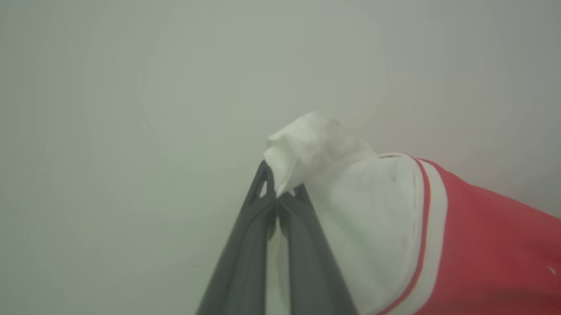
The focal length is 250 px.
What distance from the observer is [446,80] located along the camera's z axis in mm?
250

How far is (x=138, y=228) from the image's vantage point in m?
0.275

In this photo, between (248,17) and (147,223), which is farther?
(147,223)

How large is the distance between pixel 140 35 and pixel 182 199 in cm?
16.6

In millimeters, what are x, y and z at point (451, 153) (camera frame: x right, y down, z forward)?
(186, -5, 259)

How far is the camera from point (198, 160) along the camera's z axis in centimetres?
25.6

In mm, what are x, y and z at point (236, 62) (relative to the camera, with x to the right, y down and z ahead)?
(-43, -91, 232)

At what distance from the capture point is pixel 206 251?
28.5 centimetres

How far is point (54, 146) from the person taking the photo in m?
0.250

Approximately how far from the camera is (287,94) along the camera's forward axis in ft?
0.789

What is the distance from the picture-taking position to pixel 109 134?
24.7cm

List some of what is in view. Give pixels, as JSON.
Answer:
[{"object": "garment", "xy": [493, 256]}]

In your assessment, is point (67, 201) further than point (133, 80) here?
Yes

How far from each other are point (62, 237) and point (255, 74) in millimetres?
284

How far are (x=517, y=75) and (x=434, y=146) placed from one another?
128 mm

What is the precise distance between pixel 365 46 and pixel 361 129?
0.084 m

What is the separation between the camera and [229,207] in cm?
27.1
